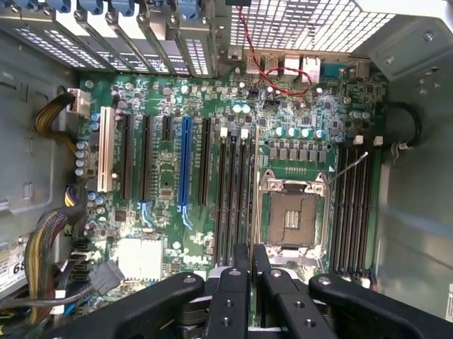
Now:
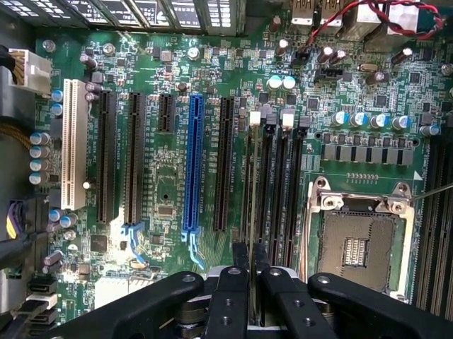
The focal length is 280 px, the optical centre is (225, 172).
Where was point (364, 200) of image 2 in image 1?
[297, 185]
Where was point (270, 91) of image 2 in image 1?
[235, 114]
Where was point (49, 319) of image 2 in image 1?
[87, 267]
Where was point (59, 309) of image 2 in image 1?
[92, 262]
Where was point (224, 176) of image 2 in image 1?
[205, 170]
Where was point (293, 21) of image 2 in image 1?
[247, 71]
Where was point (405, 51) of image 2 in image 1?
[317, 89]
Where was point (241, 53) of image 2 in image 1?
[215, 89]
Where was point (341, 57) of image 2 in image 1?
[278, 93]
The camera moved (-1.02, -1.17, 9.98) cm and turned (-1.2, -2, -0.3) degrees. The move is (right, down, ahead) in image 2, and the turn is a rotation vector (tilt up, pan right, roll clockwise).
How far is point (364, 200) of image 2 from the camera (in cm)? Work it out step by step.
Match in image 1: (297, 185)
Lens distortion: small
With the camera's turn undone = (297, 185) rotated by (1.2, 2, 0.3) degrees = (307, 180)
Shift in x = 307 - 364 = -57 px
Pixels from centre = 307 - 225 = 82 px
Depth = (focal length · move right - pixels from centre · move ahead) / shift = (280 · (-1.02) - 82 · 9.98) / (-57) = (-285.6 - 818.36) / (-57) = -1103.96 / (-57) = 19.4 cm
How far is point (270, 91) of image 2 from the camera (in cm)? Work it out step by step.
Match in image 1: (235, 114)
Lens distortion: small
With the camera's turn undone = (235, 114) rotated by (1.2, 2, 0.3) degrees = (245, 108)
Shift in x = 245 - 270 = -25 px
Pixels from centre = 245 - 225 = 20 px
Depth = (focal length · move right - pixels from centre · move ahead) / shift = (280 · (-1.02) - 20 · 9.98) / (-25) = (-285.6 - 199.6) / (-25) = -485.2 / (-25) = 19.4 cm
